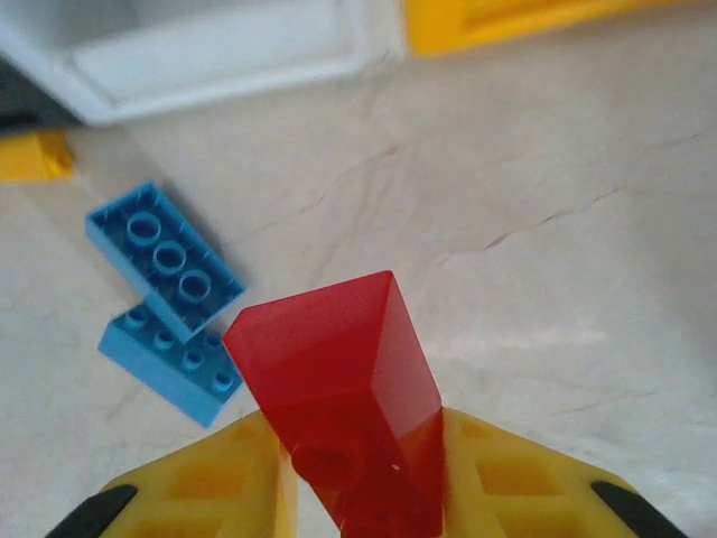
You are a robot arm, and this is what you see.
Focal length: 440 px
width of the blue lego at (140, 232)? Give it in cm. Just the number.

3.6

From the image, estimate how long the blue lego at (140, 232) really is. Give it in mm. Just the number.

63

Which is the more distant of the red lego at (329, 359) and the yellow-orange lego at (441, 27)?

yellow-orange lego

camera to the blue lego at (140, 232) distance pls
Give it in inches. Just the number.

7.3

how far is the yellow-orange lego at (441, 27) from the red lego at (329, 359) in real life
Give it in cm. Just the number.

10.3

